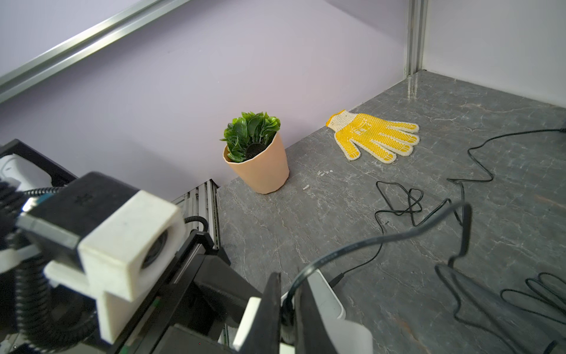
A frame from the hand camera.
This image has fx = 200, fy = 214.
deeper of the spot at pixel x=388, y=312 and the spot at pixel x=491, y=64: the spot at pixel x=491, y=64
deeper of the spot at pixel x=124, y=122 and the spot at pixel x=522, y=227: the spot at pixel x=124, y=122
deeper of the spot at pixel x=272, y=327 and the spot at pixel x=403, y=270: the spot at pixel x=403, y=270
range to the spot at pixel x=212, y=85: 48 centimeters
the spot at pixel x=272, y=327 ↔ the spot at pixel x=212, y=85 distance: 51 centimeters
